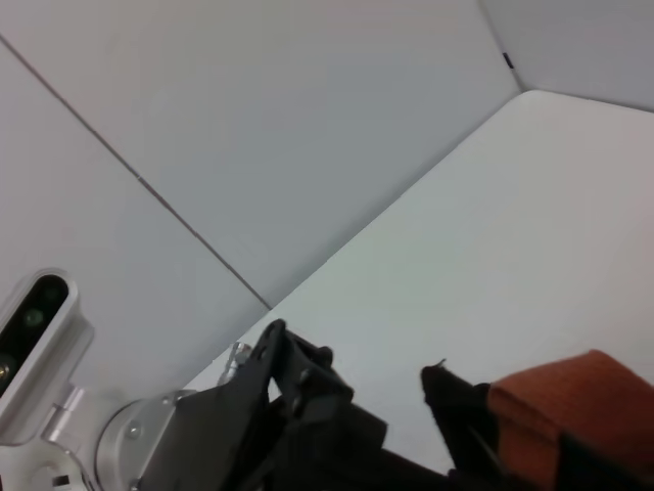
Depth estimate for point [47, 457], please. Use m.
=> 0.32
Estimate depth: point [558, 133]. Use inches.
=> 26
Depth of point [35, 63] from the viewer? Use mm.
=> 547
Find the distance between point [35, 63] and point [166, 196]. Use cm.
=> 17
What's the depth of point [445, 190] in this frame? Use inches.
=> 28
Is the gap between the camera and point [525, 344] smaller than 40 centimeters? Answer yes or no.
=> No.
